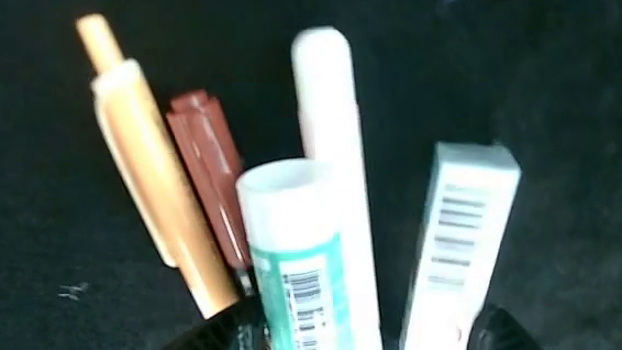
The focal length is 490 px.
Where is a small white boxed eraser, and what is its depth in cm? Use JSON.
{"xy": [456, 263], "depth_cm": 11.7}
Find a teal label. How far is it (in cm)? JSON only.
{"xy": [302, 296], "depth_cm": 11.1}
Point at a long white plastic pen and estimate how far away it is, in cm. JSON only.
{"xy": [334, 142], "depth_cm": 11.0}
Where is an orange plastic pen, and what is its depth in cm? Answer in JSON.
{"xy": [143, 164], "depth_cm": 11.7}
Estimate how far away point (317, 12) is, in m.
0.106
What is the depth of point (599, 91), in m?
0.113
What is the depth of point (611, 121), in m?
0.116
